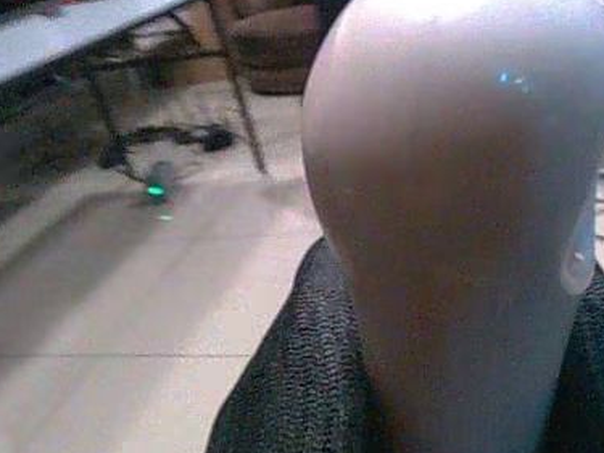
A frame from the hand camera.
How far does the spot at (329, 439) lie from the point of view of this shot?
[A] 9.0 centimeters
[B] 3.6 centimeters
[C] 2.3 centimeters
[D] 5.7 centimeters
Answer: D
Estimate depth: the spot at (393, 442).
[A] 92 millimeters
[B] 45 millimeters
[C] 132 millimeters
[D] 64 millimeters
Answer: D
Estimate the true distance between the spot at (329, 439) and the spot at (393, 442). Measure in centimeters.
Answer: 1.0 centimeters
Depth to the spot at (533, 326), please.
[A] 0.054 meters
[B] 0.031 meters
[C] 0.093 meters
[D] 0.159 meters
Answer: A
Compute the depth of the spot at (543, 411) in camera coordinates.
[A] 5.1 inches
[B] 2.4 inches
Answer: B
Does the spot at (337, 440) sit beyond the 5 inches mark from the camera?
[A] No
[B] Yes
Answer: A
